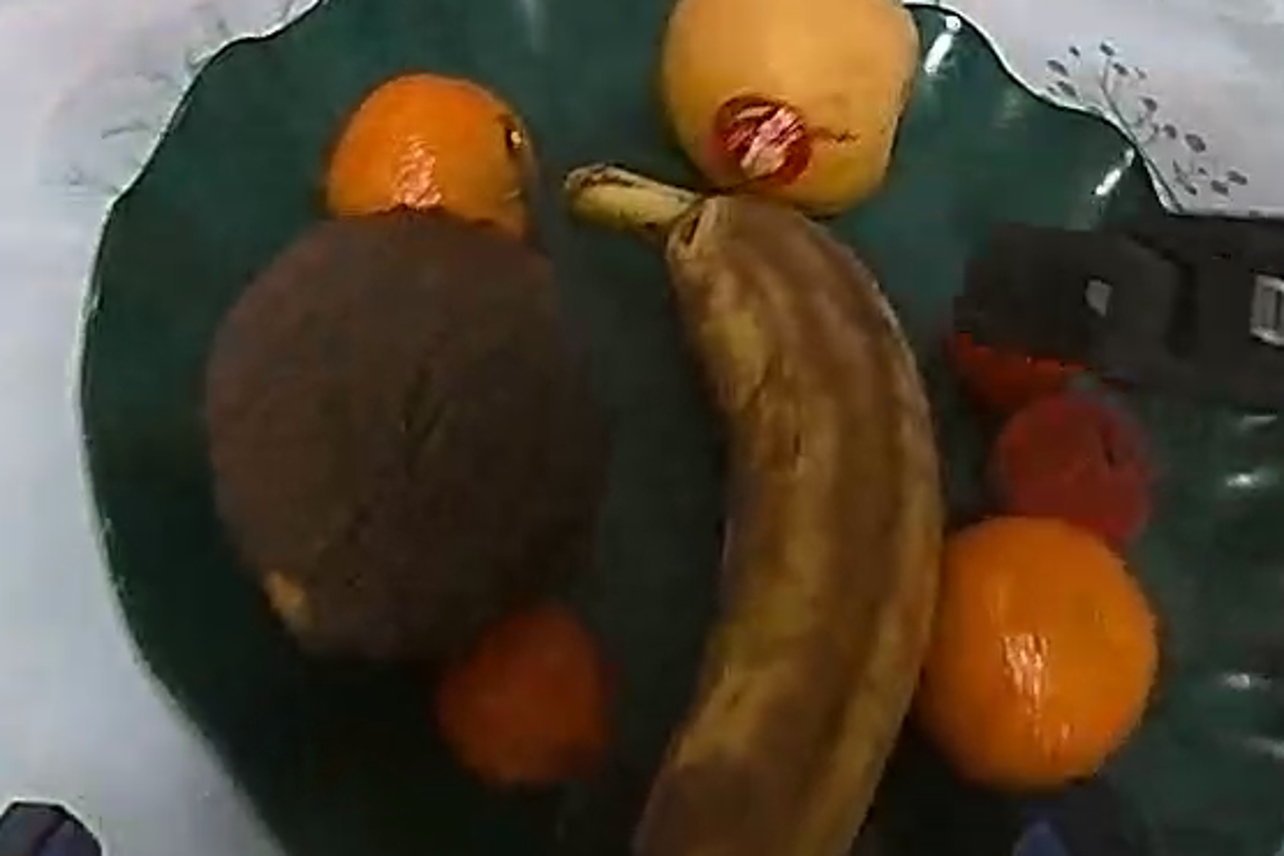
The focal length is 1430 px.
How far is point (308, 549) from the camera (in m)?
0.19
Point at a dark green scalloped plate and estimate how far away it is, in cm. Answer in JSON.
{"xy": [144, 510], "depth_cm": 20.9}
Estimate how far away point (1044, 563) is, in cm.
22.1
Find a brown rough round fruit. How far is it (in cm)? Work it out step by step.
Position in the image: (387, 440)
Opposite edges: (382, 214), (427, 665)
Apparent span = sqrt((427 - 382)**2 + (665 - 214)**2) = 453 px
Real span ~ 6.5 cm
Depth = focal length * real span / apparent span = 1430 * 6.5 / 453 = 20.5 cm
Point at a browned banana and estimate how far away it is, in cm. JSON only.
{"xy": [815, 533], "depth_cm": 21.4}
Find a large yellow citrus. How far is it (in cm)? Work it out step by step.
Position in the image: (780, 77)
Opposite edges: (662, 39), (907, 110)
Apparent span = sqrt((907 - 662)**2 + (110 - 39)**2) = 255 px
Real span ~ 5.1 cm
Depth = focal length * real span / apparent span = 1430 * 5.1 / 255 = 28.6 cm
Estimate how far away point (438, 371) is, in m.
0.20
